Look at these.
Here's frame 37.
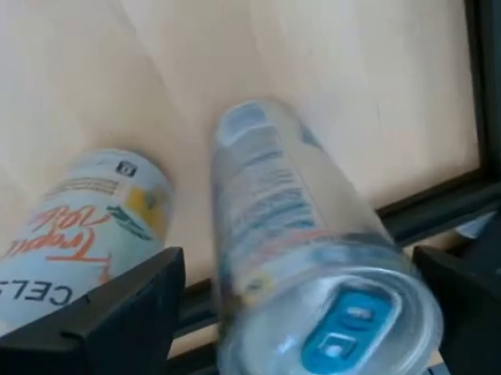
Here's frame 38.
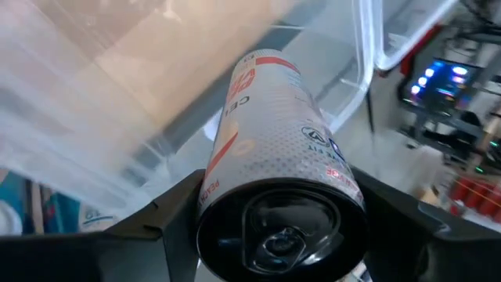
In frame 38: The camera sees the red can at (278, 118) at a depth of 4 inches.
